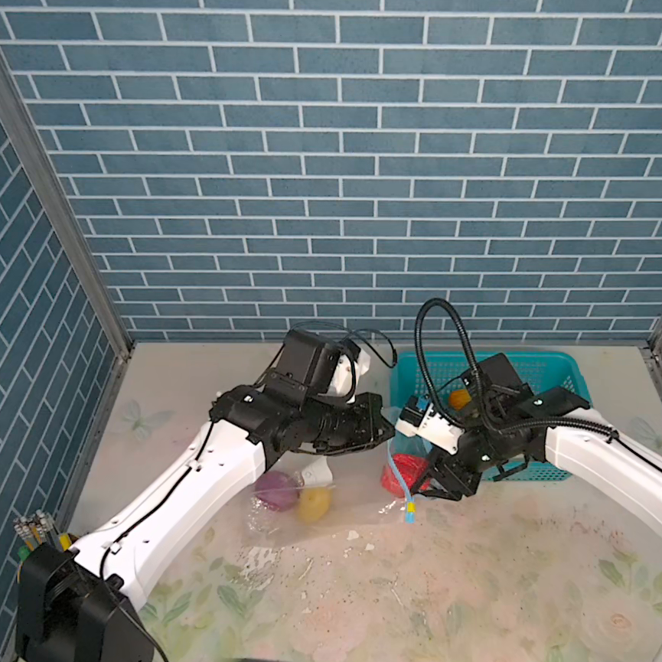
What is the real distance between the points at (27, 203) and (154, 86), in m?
0.296
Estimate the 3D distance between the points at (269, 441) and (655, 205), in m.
0.865
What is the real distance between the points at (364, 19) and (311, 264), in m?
0.433
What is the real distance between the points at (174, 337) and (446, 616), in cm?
82.8
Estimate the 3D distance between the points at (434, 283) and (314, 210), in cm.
28.7
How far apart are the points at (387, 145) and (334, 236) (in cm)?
20.2
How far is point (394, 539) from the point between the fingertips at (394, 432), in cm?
25.1
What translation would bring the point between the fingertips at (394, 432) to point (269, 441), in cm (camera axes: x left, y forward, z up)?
13.3, -23.5, 0.6
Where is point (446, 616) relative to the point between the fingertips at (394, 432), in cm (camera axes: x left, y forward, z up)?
-8.3, 7.8, -28.8
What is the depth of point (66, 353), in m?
1.048
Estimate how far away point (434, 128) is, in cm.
90.5
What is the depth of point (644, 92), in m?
0.871
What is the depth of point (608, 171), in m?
0.965
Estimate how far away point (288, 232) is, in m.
1.057
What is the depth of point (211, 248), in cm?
108.6
